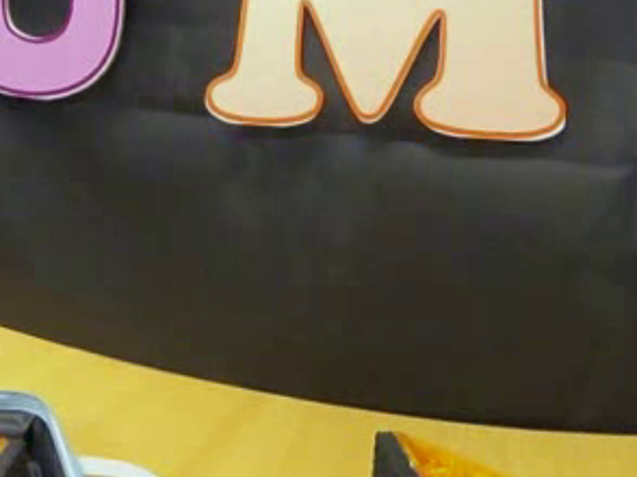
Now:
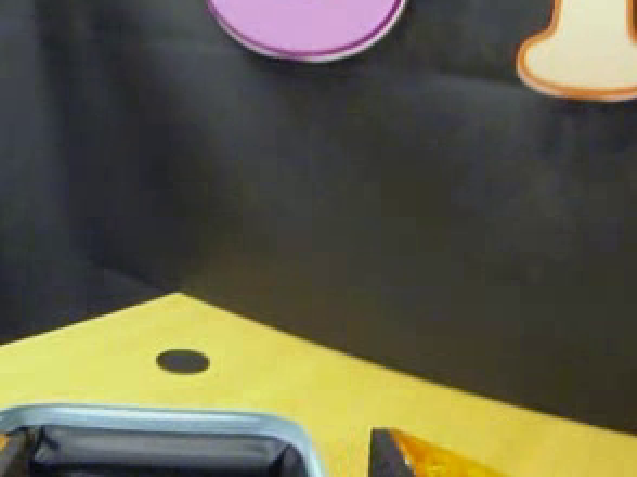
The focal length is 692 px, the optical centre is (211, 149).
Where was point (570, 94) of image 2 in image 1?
[248, 123]
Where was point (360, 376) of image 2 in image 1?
[99, 367]
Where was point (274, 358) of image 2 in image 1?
[24, 357]
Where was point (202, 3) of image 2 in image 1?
out of view
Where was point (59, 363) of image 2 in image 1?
out of view
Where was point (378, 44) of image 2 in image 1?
[93, 85]
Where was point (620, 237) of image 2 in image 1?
[298, 238]
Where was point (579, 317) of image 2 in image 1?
[272, 305]
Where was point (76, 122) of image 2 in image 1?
out of view
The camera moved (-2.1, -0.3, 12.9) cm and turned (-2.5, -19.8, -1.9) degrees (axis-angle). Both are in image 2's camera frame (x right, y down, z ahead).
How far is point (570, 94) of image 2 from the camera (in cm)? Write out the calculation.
In image 1: (248, 123)
Lens distortion: too large to triangulate
Depth by eye ≈ 52.3 cm
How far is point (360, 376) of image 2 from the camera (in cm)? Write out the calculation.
In image 1: (99, 367)
Lens distortion: too large to triangulate
Depth by eye ≈ 63.1 cm
